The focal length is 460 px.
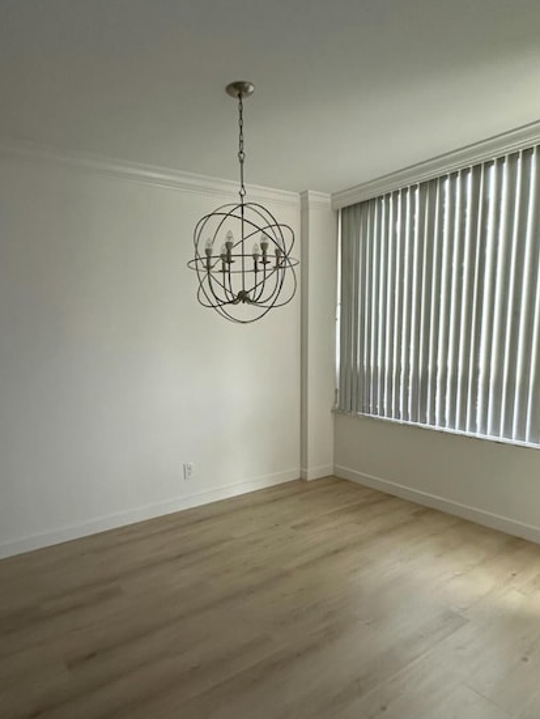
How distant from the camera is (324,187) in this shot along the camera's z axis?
13.5ft

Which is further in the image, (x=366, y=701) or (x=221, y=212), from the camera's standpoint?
(x=221, y=212)

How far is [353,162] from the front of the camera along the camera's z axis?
353cm

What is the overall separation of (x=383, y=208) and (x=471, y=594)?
2955 mm

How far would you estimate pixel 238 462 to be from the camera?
395 cm

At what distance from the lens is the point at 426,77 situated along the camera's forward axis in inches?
94.4

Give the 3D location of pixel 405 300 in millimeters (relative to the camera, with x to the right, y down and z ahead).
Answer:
(1071, -448, 3871)

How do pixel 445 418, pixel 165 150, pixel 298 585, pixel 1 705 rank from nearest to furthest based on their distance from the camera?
pixel 1 705 → pixel 298 585 → pixel 165 150 → pixel 445 418

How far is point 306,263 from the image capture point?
4.28 metres

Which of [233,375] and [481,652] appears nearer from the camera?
[481,652]

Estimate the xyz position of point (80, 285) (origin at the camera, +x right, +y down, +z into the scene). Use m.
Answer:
(-1.29, -0.48, 3.09)

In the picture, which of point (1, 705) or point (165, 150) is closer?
point (1, 705)

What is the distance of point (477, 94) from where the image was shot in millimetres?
2620

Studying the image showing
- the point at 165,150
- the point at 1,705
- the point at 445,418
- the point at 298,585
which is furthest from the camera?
the point at 445,418

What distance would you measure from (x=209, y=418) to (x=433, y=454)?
1.80 metres

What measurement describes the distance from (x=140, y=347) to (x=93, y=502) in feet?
3.89

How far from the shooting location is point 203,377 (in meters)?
3.71

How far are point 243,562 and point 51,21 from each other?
2.79 meters

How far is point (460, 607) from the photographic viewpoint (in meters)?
2.36

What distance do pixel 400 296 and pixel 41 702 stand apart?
139 inches

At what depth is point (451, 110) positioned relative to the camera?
110 inches

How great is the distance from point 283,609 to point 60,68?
2.76 meters

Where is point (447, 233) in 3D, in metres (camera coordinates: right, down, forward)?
(1.28, -0.89, 3.60)
